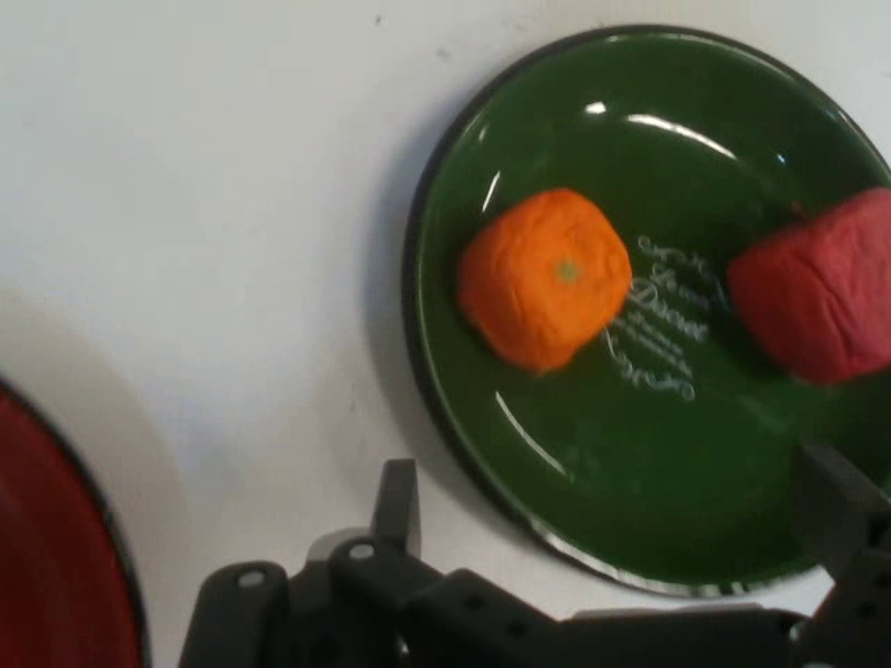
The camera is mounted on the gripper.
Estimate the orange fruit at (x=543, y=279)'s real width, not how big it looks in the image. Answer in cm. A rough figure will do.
6
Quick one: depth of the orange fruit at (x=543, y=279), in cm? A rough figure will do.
30
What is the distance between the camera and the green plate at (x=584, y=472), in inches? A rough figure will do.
13
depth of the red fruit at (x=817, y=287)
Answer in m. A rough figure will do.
0.31
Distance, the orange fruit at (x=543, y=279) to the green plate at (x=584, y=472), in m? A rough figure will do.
0.08
